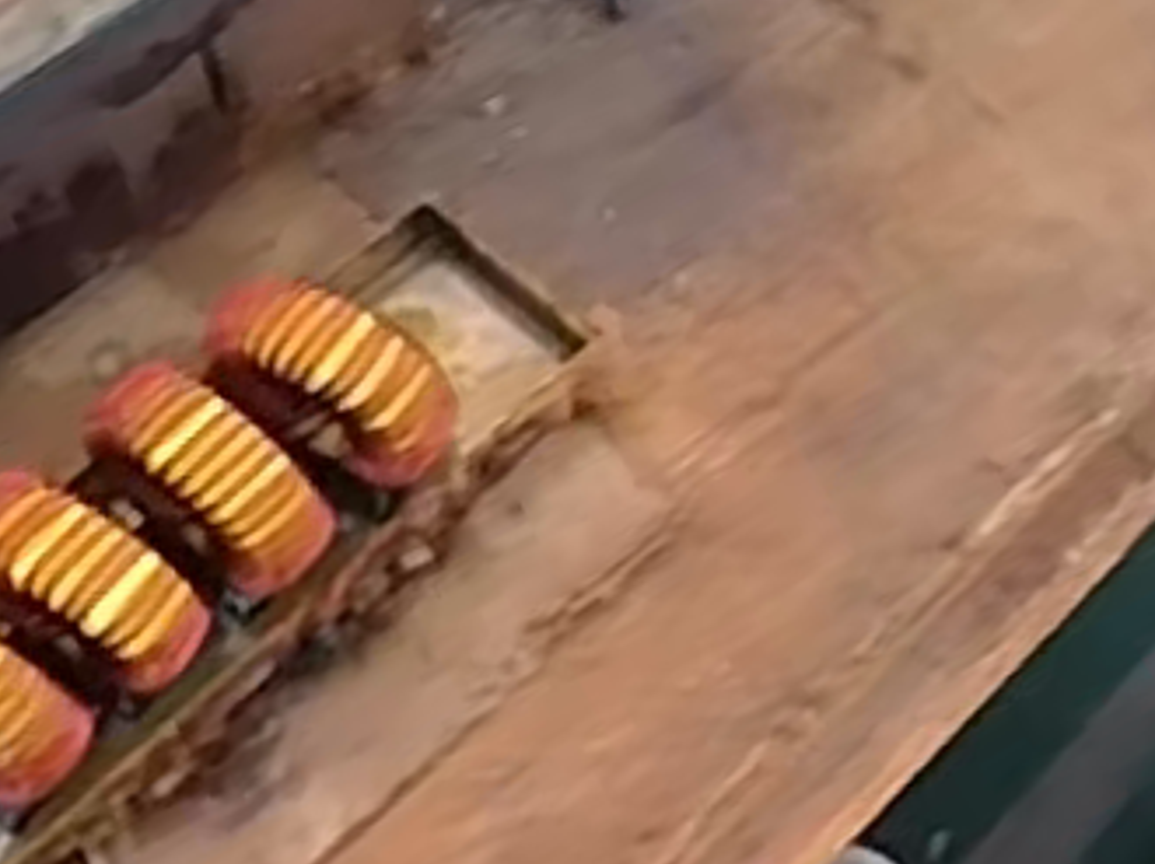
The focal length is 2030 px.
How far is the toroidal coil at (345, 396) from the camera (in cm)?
41.6
